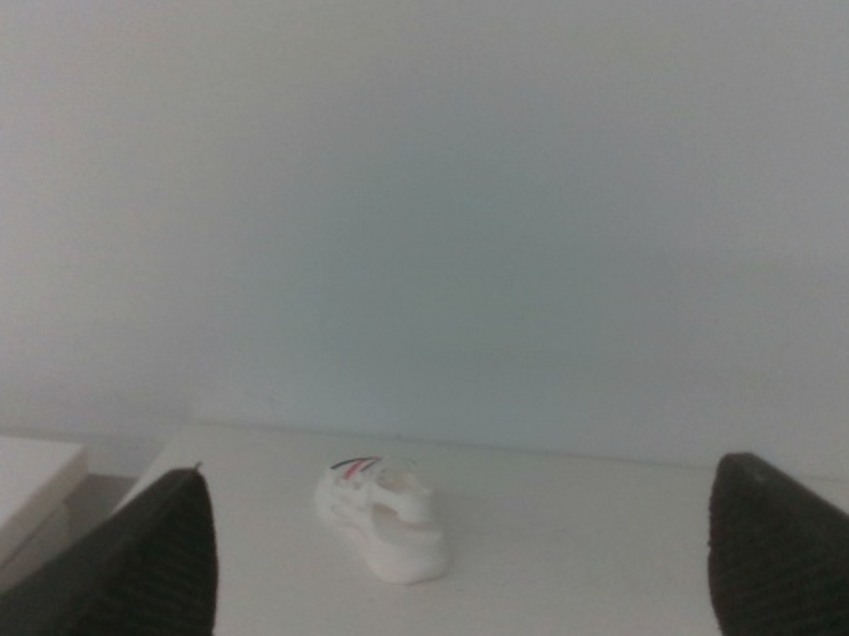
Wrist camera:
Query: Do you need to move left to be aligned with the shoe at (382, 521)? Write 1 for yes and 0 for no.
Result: 1
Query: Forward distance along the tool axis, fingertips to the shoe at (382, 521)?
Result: 330 millimetres in the pointing direction.
